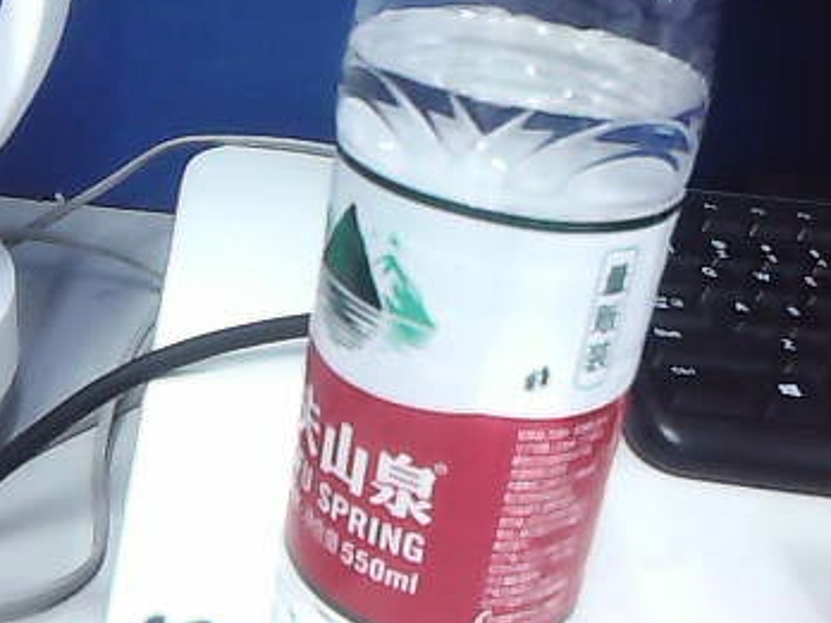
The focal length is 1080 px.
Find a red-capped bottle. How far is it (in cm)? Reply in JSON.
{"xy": [531, 63], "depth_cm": 16.6}
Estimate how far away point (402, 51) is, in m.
0.174
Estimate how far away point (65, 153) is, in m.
0.534
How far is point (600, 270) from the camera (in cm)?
17.6
